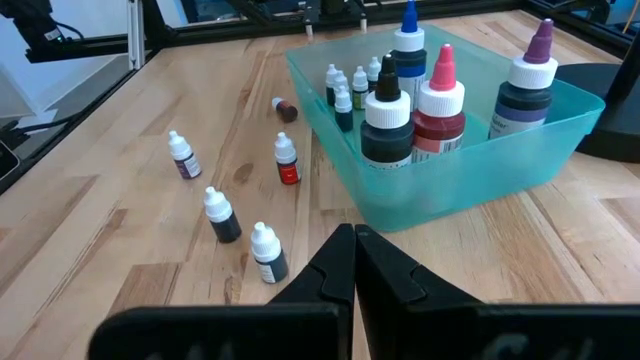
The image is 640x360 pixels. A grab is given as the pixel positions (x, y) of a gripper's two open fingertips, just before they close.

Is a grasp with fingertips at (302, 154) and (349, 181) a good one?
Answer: No

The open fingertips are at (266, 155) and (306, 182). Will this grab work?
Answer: Yes

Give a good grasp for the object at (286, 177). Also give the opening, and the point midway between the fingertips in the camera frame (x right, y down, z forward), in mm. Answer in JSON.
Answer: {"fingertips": [[268, 159], [306, 175]], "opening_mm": 46, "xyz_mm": [-34, -13, 289]}

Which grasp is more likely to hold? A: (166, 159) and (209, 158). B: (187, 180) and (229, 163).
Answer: A

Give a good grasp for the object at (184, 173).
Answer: [[165, 170], [206, 153]]

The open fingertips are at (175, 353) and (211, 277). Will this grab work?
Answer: No

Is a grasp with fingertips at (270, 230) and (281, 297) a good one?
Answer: Yes

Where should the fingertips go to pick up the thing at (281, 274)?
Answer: [[242, 273], [299, 251]]

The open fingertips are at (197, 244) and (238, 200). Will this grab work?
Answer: Yes

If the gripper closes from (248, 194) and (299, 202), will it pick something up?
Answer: No

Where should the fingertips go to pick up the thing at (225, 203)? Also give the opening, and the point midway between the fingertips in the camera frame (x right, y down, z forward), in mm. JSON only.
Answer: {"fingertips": [[206, 217], [243, 229]], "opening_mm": 35, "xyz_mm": [-76, 31, 244]}

